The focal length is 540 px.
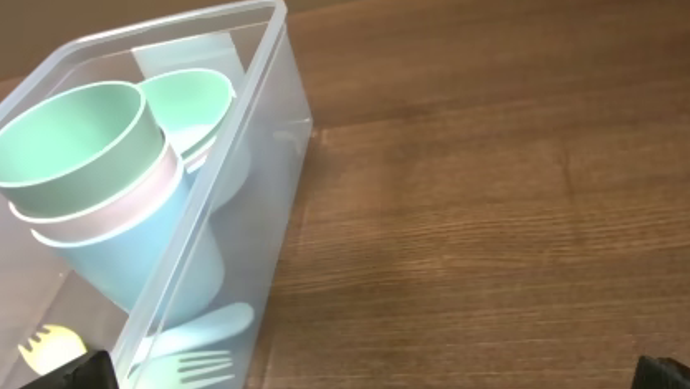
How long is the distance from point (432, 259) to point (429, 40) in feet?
0.820

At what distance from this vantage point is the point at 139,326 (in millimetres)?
191

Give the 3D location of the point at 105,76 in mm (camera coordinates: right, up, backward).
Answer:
(-181, 89, -420)

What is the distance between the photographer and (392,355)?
261 millimetres

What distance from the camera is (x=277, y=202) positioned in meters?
0.335

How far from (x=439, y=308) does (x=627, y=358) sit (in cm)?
8.9

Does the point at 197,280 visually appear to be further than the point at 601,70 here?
No

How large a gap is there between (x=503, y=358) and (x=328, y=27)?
1.320ft

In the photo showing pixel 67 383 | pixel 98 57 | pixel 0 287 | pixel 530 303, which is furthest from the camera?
pixel 98 57

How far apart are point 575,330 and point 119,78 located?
363 mm

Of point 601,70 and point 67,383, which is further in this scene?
point 601,70

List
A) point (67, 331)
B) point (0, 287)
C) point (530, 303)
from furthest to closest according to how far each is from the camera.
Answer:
point (0, 287)
point (67, 331)
point (530, 303)

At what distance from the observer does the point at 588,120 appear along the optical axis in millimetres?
341

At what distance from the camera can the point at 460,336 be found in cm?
25.7

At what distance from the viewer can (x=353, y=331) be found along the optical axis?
0.277 metres

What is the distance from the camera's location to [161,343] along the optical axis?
19.9 cm

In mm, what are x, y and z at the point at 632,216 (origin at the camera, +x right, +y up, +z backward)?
(156, -12, -277)

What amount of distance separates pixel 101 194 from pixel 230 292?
75mm

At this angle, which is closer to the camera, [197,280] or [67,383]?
[67,383]

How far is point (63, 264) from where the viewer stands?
0.384m

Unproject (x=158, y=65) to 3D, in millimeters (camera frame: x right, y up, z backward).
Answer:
(-139, 97, -412)

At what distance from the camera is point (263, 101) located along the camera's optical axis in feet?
1.027

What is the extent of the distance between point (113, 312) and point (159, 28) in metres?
0.200
